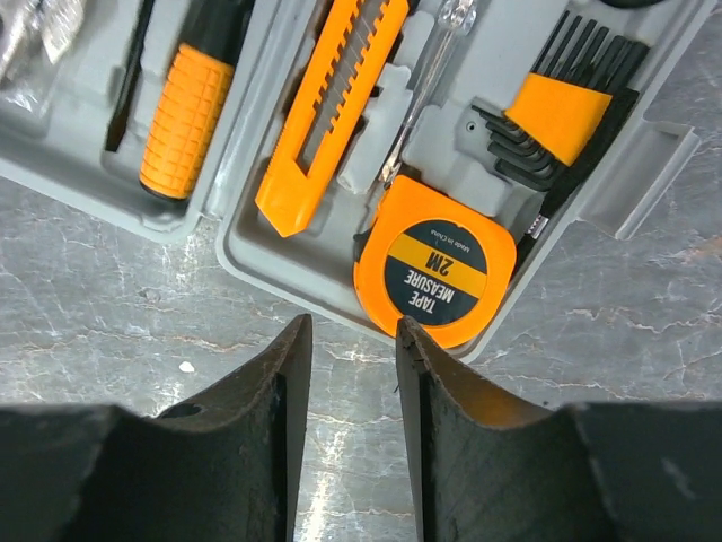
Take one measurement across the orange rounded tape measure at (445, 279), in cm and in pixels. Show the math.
Physical size ~ 5.6 cm
Edges: (367, 240), (497, 305)
Size in the image = sqrt((497 - 367)**2 + (305 - 240)**2) = 145 px
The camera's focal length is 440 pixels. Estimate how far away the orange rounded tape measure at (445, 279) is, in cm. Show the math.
Distance from the camera = focal length * physical size / size in the image = 440 * 5.6 / 145 = 17.0 cm
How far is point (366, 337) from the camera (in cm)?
21.6
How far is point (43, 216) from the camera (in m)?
0.195
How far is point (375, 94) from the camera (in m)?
0.158
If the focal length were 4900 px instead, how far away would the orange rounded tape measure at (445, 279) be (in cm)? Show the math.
Distance from the camera = focal length * physical size / size in the image = 4900 * 5.6 / 145 = 189.2 cm
